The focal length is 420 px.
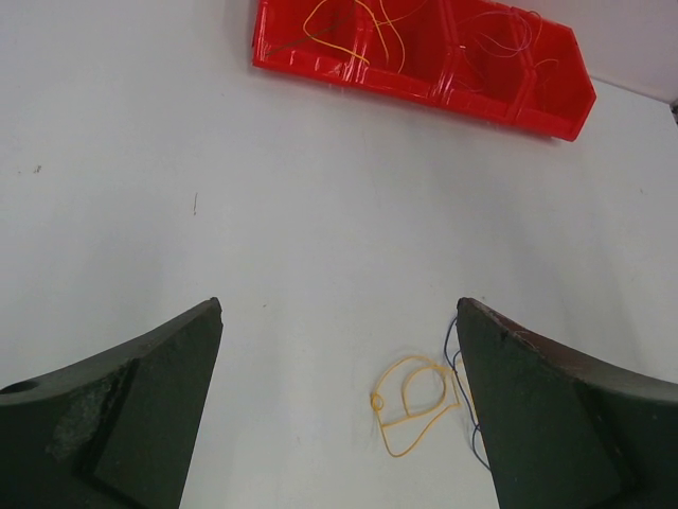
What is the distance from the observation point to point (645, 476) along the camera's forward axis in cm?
6.1

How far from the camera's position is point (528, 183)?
586 mm

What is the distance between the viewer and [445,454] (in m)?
0.399

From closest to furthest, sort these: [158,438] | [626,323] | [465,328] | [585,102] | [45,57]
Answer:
[158,438] < [465,328] < [45,57] < [626,323] < [585,102]

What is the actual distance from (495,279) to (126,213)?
0.408m

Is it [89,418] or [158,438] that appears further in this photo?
[158,438]

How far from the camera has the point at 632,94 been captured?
786mm

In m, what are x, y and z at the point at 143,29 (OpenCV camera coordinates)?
(-0.226, -0.259, 0.465)

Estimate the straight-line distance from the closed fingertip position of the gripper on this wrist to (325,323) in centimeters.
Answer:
26.2

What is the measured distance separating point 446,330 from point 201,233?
27.4 centimetres

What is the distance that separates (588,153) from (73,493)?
770 millimetres

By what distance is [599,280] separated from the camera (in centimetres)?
56.1

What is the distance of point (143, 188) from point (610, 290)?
59.3cm

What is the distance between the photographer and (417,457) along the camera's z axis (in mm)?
389

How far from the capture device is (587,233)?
588 mm

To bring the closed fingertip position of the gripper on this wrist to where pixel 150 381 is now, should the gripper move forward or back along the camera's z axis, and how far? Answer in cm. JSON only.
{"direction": "back", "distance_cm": 5.5}

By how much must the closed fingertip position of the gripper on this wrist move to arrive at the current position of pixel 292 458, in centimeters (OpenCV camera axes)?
(-4.1, 15.4, 20.3)

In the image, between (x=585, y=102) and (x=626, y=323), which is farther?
(x=585, y=102)

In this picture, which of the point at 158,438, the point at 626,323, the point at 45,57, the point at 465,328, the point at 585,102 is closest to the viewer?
the point at 158,438

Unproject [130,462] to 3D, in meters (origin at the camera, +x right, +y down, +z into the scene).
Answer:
(-0.044, 0.043, 0.086)

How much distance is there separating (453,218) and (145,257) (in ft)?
1.148

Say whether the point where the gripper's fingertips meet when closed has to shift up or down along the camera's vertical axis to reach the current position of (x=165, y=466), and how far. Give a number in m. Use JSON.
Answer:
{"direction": "down", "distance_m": 0.034}

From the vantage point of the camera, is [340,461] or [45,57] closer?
[340,461]

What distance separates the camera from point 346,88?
536 mm

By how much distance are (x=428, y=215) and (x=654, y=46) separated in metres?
0.589

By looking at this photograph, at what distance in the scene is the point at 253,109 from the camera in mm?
473

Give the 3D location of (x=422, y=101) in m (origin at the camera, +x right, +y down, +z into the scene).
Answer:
(0.104, -0.204, 0.537)
